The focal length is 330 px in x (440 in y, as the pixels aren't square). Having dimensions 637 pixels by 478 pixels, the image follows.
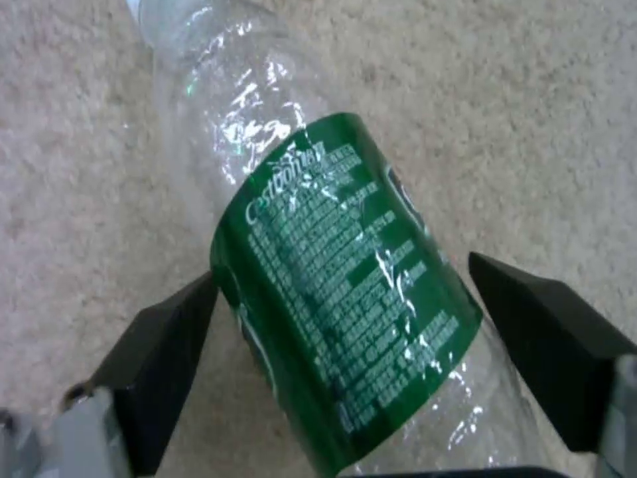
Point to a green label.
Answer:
(345, 299)

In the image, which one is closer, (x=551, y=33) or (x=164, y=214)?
(x=164, y=214)

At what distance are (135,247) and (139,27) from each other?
69mm

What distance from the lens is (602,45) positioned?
194 millimetres

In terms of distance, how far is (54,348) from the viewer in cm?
10.6

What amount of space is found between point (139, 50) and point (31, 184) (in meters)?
0.054

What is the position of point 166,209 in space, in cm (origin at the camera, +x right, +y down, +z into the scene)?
(-5.7, -0.8, 12.2)

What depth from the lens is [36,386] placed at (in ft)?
0.337

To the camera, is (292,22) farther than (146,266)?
Yes

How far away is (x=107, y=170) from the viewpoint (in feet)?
0.393

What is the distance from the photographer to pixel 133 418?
2.74 inches

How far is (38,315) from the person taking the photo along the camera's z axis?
0.106 m

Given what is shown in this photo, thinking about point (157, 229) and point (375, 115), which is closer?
point (157, 229)

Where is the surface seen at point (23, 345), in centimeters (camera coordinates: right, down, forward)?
(-9.4, 2.6, 10.4)

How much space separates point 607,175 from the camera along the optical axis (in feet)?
0.575

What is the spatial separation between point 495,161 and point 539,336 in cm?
8.8

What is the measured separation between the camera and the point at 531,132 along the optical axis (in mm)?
169
